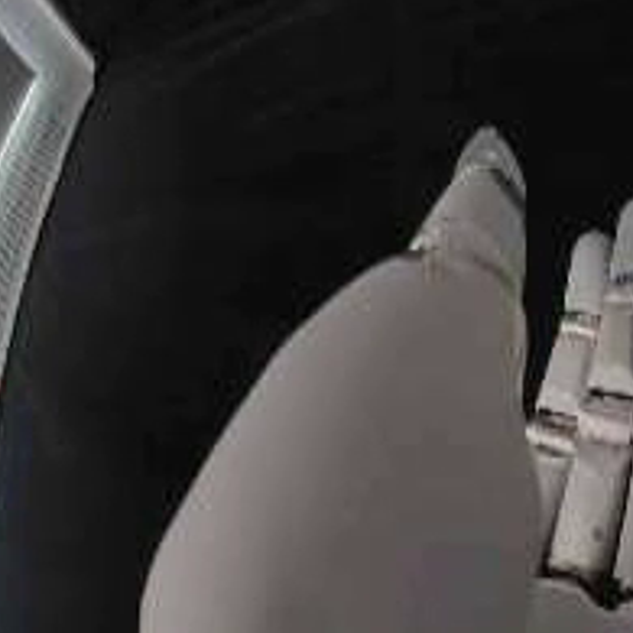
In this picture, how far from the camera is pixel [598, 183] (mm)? roughly 600 mm
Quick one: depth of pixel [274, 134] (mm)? roughly 995 mm
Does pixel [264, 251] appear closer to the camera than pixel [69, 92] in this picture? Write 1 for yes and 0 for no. 1
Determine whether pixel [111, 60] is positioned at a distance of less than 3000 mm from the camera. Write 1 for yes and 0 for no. 1
